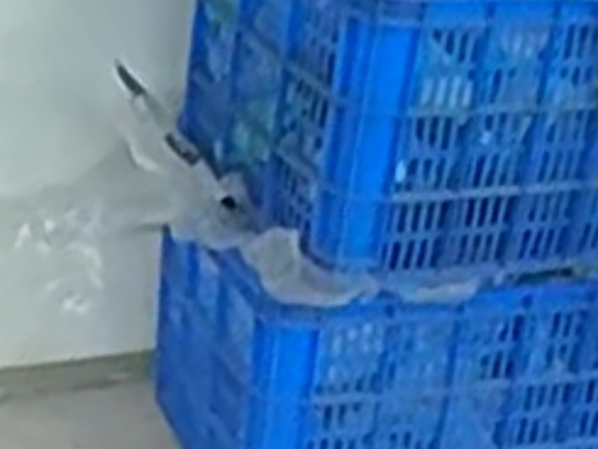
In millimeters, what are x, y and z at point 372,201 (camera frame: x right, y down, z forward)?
(72, -23, 1676)

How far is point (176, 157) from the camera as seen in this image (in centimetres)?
182.8

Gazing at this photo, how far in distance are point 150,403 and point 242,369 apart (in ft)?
1.162

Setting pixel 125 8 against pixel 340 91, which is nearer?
pixel 340 91

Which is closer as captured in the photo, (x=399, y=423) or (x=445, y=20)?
(x=445, y=20)

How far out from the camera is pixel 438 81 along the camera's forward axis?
165.1 cm

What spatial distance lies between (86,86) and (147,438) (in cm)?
45.1

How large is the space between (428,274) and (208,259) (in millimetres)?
255

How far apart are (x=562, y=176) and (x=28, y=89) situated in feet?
1.932

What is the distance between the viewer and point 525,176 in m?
1.752

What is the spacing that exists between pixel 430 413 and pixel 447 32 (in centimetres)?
44.8

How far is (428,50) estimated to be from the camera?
1623 mm

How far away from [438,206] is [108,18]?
0.418 meters

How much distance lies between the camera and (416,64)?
162.1 cm

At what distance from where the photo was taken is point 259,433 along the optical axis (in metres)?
1.814

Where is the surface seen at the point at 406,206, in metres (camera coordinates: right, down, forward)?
(0.108, -0.018, 1.697)

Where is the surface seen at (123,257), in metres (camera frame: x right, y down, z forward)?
(-0.219, 0.042, 2.136)

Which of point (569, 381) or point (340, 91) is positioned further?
point (569, 381)

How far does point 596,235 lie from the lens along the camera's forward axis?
181.2cm

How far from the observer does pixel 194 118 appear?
1881 millimetres

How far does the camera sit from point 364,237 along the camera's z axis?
169.2 centimetres
